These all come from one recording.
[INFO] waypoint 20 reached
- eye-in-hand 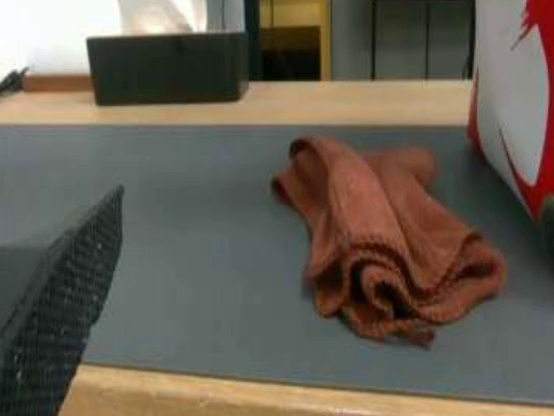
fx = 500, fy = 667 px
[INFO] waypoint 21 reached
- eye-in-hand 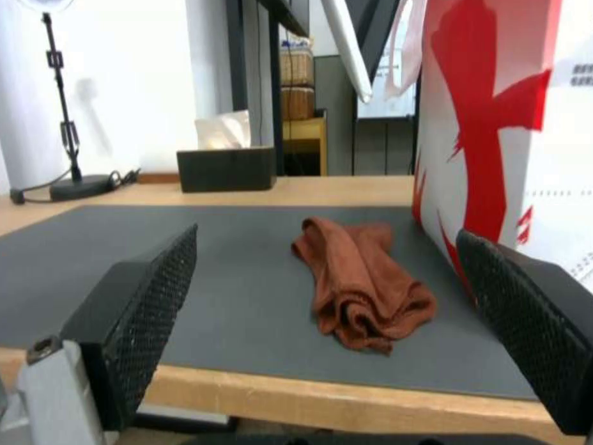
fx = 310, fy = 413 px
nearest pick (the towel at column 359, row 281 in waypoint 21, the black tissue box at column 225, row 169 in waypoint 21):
the towel
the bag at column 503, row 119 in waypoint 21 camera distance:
25.2 cm
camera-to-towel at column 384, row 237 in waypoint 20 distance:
27.1 cm
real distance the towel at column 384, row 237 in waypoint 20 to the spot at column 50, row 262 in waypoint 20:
20.5 cm
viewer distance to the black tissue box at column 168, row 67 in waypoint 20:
75.5 cm
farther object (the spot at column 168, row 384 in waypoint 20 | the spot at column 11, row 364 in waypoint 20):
the spot at column 168, row 384 in waypoint 20
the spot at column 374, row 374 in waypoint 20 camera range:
24.3 cm
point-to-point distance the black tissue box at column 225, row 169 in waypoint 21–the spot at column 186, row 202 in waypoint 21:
11.4 cm
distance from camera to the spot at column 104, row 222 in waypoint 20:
11.4 cm
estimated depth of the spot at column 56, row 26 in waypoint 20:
95.9 cm
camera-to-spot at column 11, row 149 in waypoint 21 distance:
103.5 cm
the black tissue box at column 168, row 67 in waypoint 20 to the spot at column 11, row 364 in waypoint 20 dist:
71.0 cm
